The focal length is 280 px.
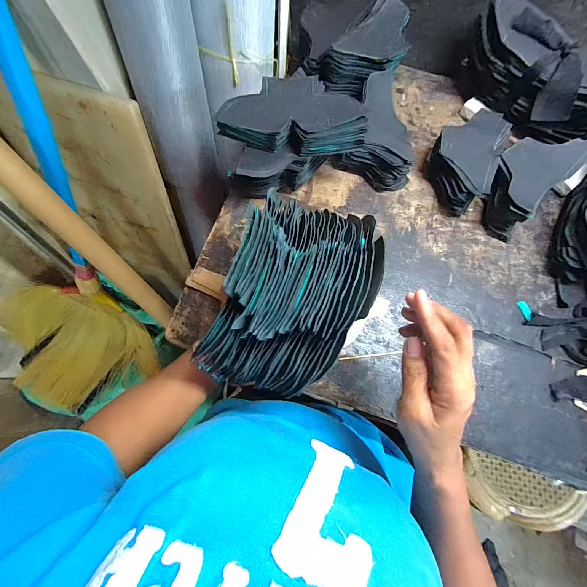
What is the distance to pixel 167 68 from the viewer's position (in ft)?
1.28

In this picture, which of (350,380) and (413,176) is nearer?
(350,380)

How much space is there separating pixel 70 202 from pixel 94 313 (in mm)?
346

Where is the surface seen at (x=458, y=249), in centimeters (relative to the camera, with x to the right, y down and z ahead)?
(25.4, -6.8, 43.4)

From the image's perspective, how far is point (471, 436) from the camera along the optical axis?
361 millimetres

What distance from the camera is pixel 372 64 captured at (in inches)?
16.52

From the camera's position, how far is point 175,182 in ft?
1.75

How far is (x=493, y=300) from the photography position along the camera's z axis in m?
0.41

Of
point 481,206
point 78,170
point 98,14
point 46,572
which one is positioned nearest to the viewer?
point 46,572

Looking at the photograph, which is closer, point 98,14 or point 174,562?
point 174,562

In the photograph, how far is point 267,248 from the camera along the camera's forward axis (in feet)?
0.79

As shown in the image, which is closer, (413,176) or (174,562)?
(174,562)

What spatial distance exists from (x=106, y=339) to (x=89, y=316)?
7.5 cm

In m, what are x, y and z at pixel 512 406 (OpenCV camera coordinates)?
(0.289, 0.149, 0.372)

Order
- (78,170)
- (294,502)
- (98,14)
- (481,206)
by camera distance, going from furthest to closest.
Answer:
(78,170)
(481,206)
(98,14)
(294,502)

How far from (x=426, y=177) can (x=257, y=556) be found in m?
0.53

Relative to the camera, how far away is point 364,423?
46.0 centimetres

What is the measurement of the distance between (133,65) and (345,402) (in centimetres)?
54.8

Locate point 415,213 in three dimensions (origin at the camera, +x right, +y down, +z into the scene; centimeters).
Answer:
(19.6, -12.8, 45.0)

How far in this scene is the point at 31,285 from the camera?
717mm

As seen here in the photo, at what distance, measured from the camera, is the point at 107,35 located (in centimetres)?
37.6

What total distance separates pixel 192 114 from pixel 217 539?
52.9 cm

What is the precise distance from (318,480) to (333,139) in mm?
385
